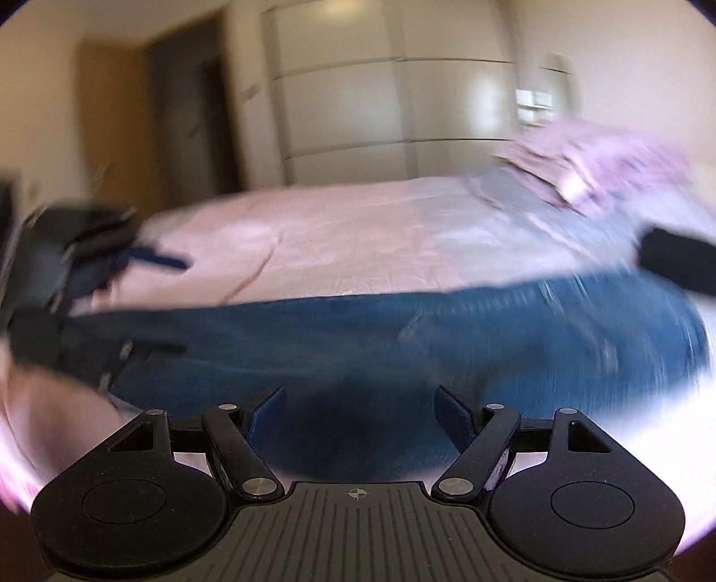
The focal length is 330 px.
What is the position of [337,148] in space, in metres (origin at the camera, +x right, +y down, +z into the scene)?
(-0.183, -1.219, 2.279)

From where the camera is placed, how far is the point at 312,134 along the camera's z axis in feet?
7.33

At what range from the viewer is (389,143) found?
88.14 inches

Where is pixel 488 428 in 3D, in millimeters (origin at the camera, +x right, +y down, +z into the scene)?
(34, 32, 82)

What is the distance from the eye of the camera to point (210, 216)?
1195mm

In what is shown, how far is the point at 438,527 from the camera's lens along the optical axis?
0.05 meters

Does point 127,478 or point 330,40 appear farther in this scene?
point 330,40

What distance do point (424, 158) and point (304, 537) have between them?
2.56 meters

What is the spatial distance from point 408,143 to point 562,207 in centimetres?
178.3

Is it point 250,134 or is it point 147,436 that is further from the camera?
point 250,134

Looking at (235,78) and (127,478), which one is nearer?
(127,478)

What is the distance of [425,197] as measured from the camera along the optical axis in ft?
3.45

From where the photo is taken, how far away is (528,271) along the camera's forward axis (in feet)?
1.44

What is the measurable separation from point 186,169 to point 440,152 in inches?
92.59

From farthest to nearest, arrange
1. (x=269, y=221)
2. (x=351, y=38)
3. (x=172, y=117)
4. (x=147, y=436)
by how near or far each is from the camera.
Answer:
1. (x=172, y=117)
2. (x=351, y=38)
3. (x=269, y=221)
4. (x=147, y=436)

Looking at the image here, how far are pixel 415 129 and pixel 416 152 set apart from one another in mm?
179

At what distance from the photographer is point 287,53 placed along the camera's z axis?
75.56 inches

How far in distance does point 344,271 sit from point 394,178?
2031 millimetres

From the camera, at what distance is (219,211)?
4.094 ft

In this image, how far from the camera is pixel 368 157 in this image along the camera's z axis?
7.555 ft

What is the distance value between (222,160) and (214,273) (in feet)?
8.60

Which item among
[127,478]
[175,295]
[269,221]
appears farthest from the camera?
[269,221]

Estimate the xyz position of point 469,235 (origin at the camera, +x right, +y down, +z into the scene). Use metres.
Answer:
(0.227, -0.160, 0.666)
